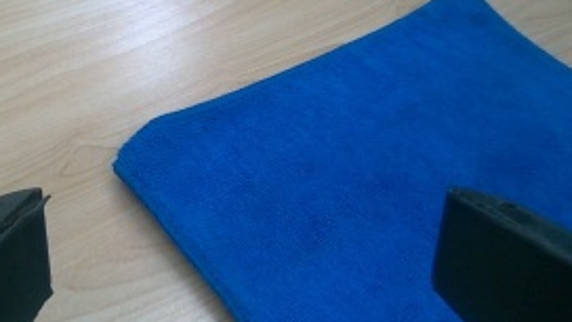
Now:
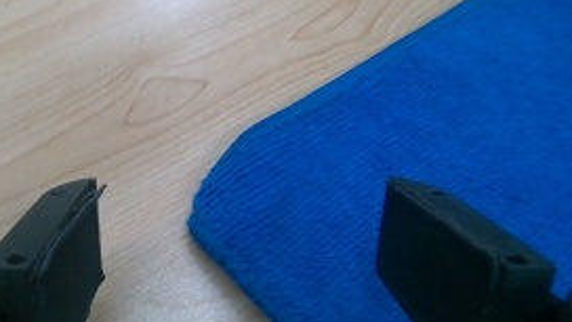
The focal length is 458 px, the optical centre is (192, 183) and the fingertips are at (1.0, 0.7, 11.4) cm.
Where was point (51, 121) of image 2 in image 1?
[10, 172]
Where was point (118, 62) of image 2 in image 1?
[61, 134]
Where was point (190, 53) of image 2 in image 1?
[110, 129]
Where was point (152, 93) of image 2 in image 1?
[81, 155]
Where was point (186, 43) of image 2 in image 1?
[108, 122]
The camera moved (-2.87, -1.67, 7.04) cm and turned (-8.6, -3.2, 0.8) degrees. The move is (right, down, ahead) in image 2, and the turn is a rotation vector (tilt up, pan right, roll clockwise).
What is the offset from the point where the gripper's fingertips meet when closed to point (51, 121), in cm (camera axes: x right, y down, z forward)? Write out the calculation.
Same point in image 1: (10, 172)
Lens distortion: small
Corrected for the turn = (10, 172) rotated by (8.6, 3.2, -0.8) degrees = (36, 106)
Parallax in x = 36 − 51 = -15 px
Pixels from centre = 36 − 192 = -156 px
Depth = (focal length × move right − pixels from centre × move ahead) ÷ parallax = (458 × (-2.87) − (-156) × 7.04) ÷ (-15) = (-1314.46 − (-1098.24)) ÷ (-15) = -216.22 ÷ (-15) = 14.4 cm
Right of the camera = (x − centre x) × depth ÷ focal length = (51 − 192) × 14.4 ÷ 458 = -4.4 cm
Down from the camera = (y − centre y) × depth ÷ focal length = (121 − 183) × 14.4 ÷ 458 = -1.9 cm
From the fingertips = (right, down, depth) − fingertips = (-4.4, -1.9, 14.4) − (1.0, 0.7, 11.4) = (-5.4, -2.6, 3.0) cm
If I closed now, would that point be between the fingertips? no
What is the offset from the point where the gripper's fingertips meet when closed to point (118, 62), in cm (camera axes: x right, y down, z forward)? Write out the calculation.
Same point in image 1: (61, 134)
Lens distortion: small
Corrected for the turn = (61, 134) rotated by (8.6, 3.2, -0.8) degrees = (84, 66)
Parallax in x = 84 − 118 = -34 px
Pixels from centre = 84 − 192 = -108 px
Depth = (focal length × move right − pixels from centre × move ahead) ÷ parallax = (458 × (-2.87) − (-108) × 7.04) ÷ (-34) = (-1314.46 − (-760.32)) ÷ (-34) = -554.14 ÷ (-34) = 16.3 cm
Right of the camera = (x − centre x) × depth ÷ focal length = (118 − 192) × 16.3 ÷ 458 = -2.6 cm
Down from the camera = (y − centre y) × depth ÷ focal length = (62 − 183) × 16.3 ÷ 458 = -4.3 cm
From the fingertips = (right, down, depth) − fingertips = (-2.6, -4.3, 16.3) − (1.0, 0.7, 11.4) = (-3.6, -5.0, 4.9) cm
If I closed now, would that point be between the fingertips? no
